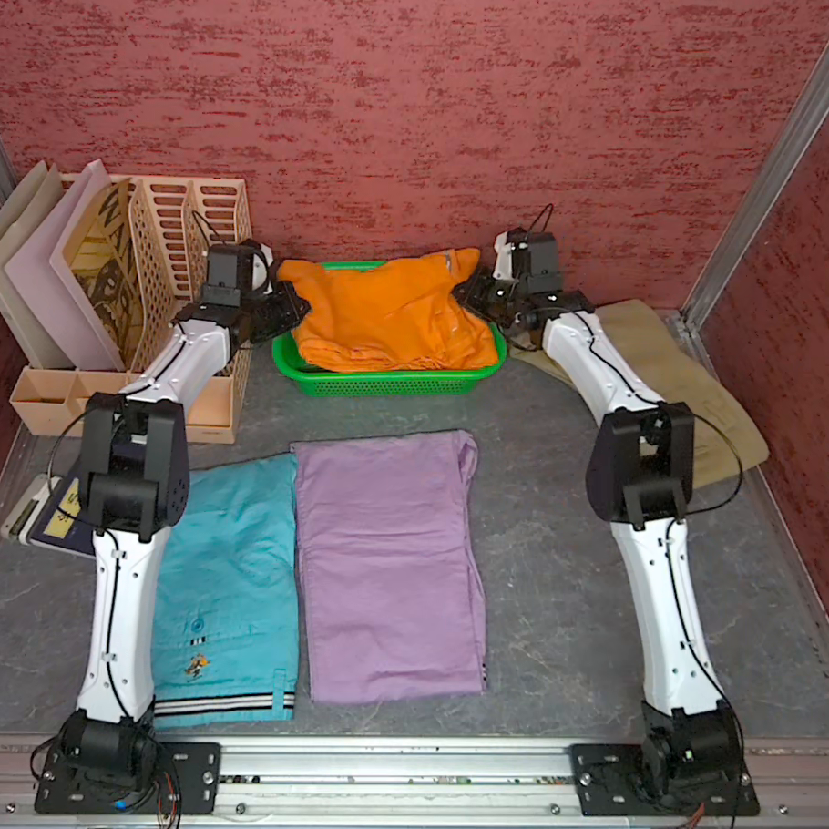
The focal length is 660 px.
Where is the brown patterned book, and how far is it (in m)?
(99, 259), 0.998 m
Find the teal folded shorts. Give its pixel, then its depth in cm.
(226, 643), 82.3 cm
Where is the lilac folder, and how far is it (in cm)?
(76, 338), 97.5 cm
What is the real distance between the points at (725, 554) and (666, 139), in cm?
61.5
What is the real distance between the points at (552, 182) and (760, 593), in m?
0.67
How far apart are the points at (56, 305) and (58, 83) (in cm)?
31.3
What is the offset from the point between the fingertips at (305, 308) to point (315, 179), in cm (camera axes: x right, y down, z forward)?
1.7, -20.5, -0.7
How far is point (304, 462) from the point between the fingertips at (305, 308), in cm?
24.6
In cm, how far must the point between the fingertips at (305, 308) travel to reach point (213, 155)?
27.3
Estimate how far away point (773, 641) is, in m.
0.86
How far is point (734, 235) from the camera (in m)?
1.10
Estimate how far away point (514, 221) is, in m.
1.12
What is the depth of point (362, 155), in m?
1.01
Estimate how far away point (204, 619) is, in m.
0.85
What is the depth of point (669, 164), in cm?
103.1
